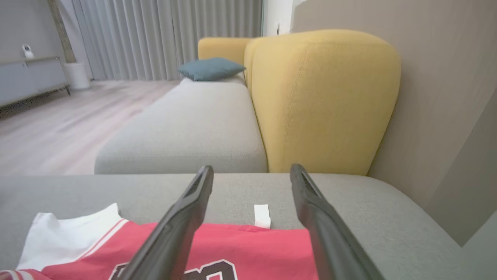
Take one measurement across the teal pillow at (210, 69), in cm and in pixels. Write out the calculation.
Real size ~ 51.4 cm
Edges: (182, 73), (242, 65)
Apparent size = sqrt((242 - 182)**2 + (73 - 65)**2) = 61 px
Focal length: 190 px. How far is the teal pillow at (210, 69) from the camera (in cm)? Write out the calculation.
Depth = focal length * real size / apparent size = 190 * 51.4 / 61 = 160.1 cm
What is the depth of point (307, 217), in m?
0.084
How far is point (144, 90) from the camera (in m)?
2.733
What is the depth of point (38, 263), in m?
0.245
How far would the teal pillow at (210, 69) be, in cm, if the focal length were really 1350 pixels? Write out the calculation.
Depth = focal length * real size / apparent size = 1350 * 51.4 / 61 = 1137.5 cm
